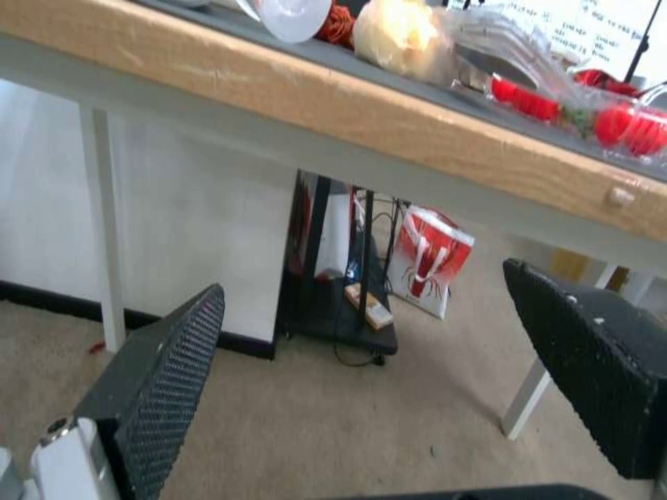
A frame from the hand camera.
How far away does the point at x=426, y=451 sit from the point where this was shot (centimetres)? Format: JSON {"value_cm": 94.0}
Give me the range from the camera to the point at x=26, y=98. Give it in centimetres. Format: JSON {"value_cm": 75.2}
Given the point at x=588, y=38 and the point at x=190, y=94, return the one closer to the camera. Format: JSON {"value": "point at x=190, y=94"}
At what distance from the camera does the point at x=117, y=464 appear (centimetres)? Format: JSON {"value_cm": 6.9}
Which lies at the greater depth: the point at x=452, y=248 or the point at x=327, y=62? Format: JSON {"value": "point at x=452, y=248"}
